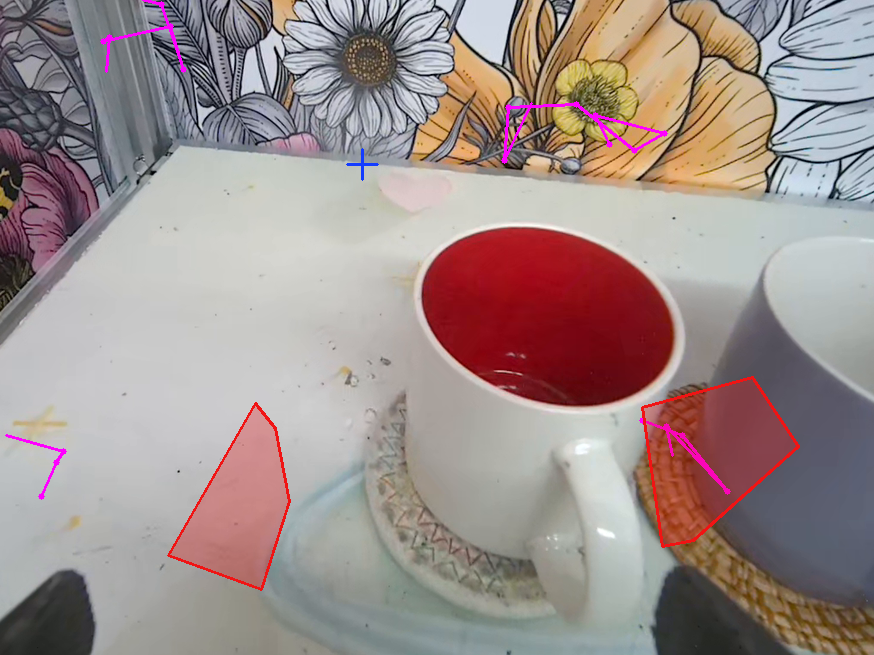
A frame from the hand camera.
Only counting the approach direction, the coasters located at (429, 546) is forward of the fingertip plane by 8 cm.
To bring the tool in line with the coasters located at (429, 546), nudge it right.
